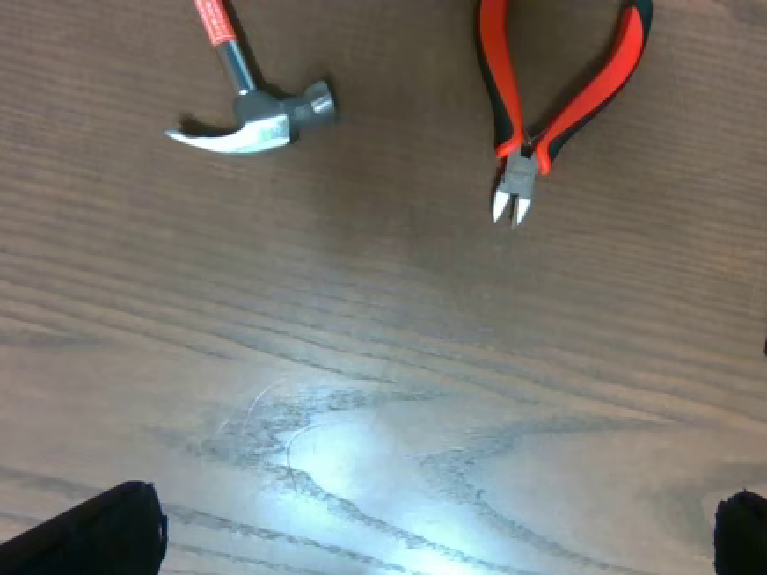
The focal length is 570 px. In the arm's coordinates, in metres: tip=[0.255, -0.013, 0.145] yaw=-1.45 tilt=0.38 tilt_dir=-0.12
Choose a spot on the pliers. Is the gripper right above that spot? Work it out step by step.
Pliers: pixel (528, 150)
Spot straight below the gripper: (408, 362)
Offset right in the picture ≈ 0.048 m
Offset up in the picture ≈ 0.090 m
Picture right, in the arm's axes = (cos(yaw), sin(yaw)) = (cos(-1.45), sin(-1.45)) = (0.121, -0.993)
Picture up, in the arm's axes = (-sin(yaw), cos(yaw)) = (0.993, 0.121)
Move = offset right * picture right + offset up * picture up = 0.048 * (0.121, -0.993) + 0.090 * (0.993, 0.121) = (0.095, -0.037) m
Target = tip + move = (0.255, -0.013) + (0.095, -0.037) = (0.350, -0.050) m
Length of the move = sqrt(0.095^2 + (-0.037)^2) = 0.102 m
Lined up (within 0.02 m)? 0.102 >= 0.02, so no
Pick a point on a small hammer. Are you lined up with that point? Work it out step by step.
Small hammer: pixel (273, 116)
Spot straight below the gripper: (408, 362)
Offset right in the picture ≈ -0.054 m
Offset up in the picture ≈ 0.099 m
Picture right, in the arm's axes = (cos(yaw), sin(yaw)) = (cos(-1.45), sin(-1.45)) = (0.121, -0.993)
Picture up, in the arm's axes = (-sin(yaw), cos(yaw)) = (0.993, 0.121)
Move = offset right * picture right + offset up * picture up = -0.054 * (0.121, -0.993) + 0.099 * (0.993, 0.121) = (0.092, 0.066) m
Target = tip + move = (0.255, -0.013) + (0.092, 0.066) = (0.347, 0.053) m
Length of the move = sqrt(0.092^2 + 0.066^2) = 0.113 m
Lined up (within 0.02 m)? 0.113 >= 0.02, so no
